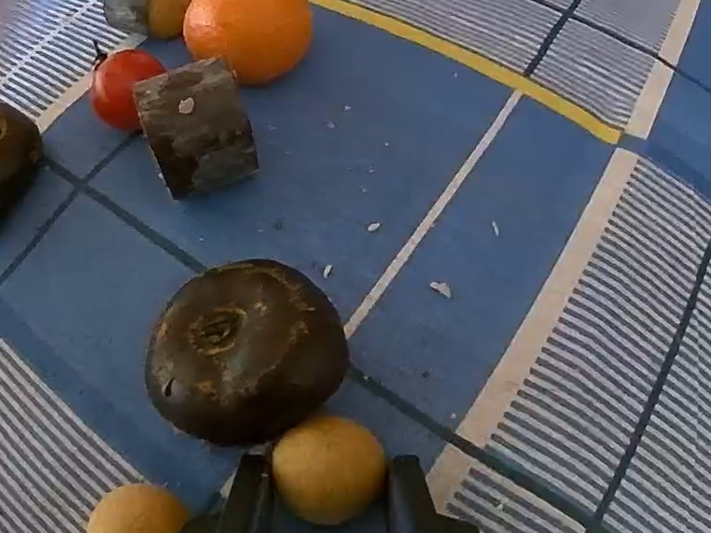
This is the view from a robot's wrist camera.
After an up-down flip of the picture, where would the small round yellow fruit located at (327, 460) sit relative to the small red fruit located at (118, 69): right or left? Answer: right
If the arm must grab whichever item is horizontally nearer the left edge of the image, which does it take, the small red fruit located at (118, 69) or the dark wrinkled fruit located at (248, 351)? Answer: the small red fruit
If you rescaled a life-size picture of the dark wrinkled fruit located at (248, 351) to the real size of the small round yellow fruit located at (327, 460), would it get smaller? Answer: yes
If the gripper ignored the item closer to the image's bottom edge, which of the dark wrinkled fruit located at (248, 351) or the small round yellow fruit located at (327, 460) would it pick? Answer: the dark wrinkled fruit
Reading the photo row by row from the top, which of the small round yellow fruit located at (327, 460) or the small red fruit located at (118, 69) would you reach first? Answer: the small red fruit
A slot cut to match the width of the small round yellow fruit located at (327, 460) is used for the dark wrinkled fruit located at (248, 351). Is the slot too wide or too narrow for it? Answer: too narrow
